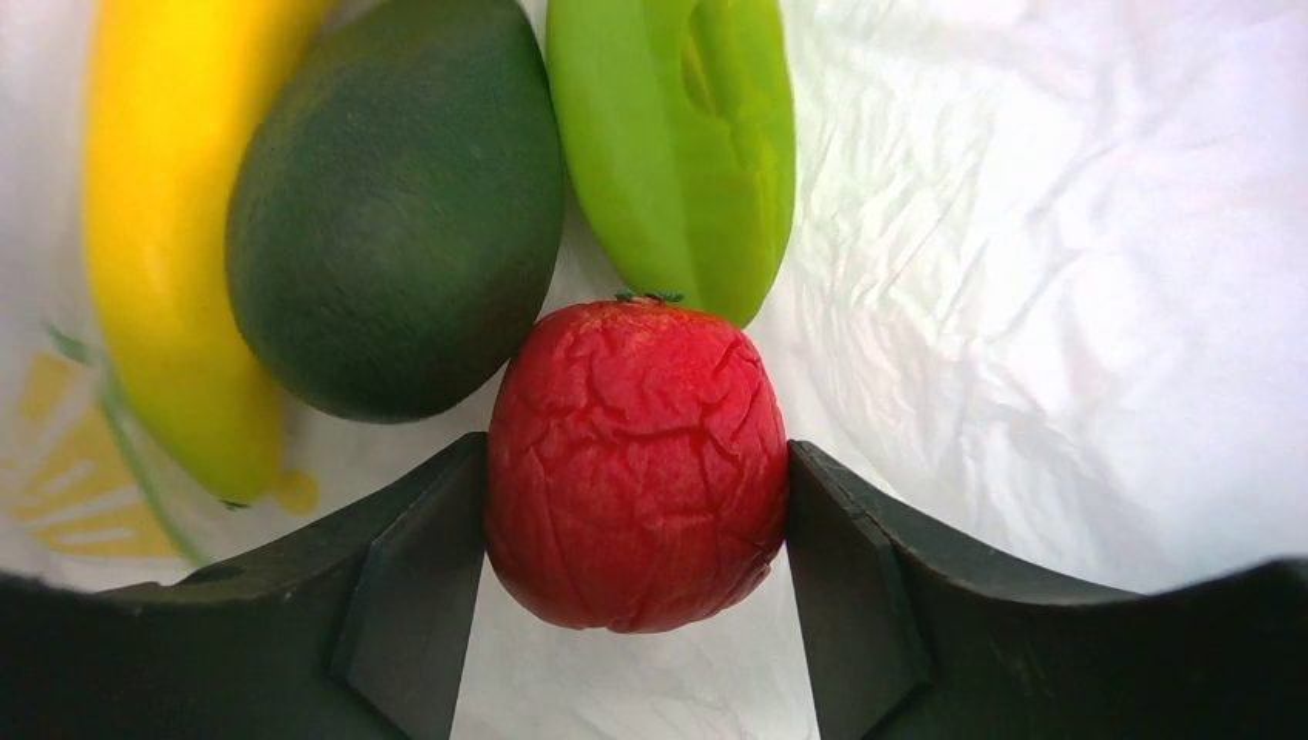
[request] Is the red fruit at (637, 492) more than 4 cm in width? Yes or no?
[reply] Yes
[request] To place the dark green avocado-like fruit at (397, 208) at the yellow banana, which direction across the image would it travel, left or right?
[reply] Left
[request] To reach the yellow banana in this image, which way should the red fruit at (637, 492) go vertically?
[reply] Up
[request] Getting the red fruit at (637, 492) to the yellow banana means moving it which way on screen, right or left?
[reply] Left
